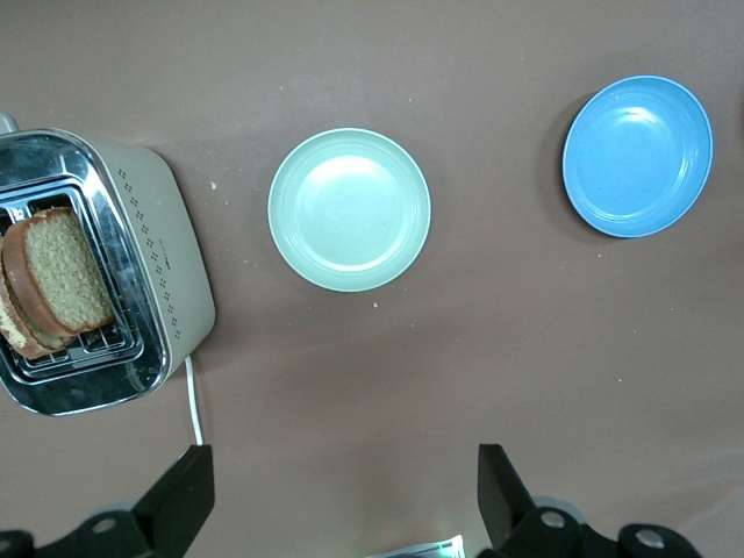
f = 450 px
Operator: How far above or below the gripper's pointing line does the slice near x=52, y=273 sit in the in-hand camera (cm)? Roughly is fine.
Robot: 5 centimetres up
Operator: In the direction the gripper is pointing, how far off is the slice near x=52, y=273 (cm)? Roughly is fine.
Robot: Approximately 20 centimetres
Operator: fingertips to the toaster under 60 centimetres?
Robot: Yes
Operator: How far forward, along the gripper's axis, is the bread near x=29, y=342 from the tips of the jaws (cm)? Roughly is fine.
Robot: Approximately 19 centimetres
Operator: If I wanted my jaws lined up with the slice near x=52, y=273, how far would I slide sideways (cm)? Roughly is fine.
Robot: 25 centimetres left
Operator: Lateral offset, tool tip to the bread near x=29, y=342 (cm)? Roughly is fine.
Robot: 27 centimetres left
